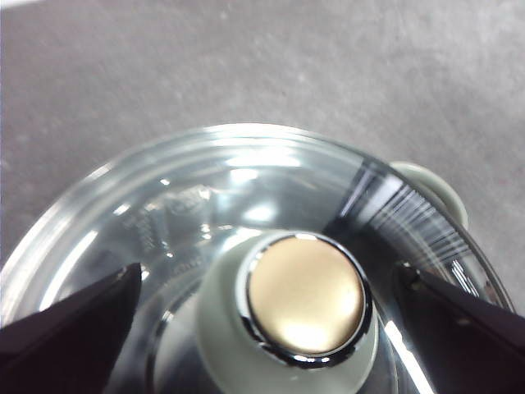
Prompt: If the pot handle near (x=431, y=182) gets towed away from the middle of the image, which side goes last, right or left?
Response: left

Prompt: Suppose someone pokes the pot handle near (x=431, y=182) so it slides left in the picture; does it go away from the centre or toward the centre of the frame?
Response: toward the centre

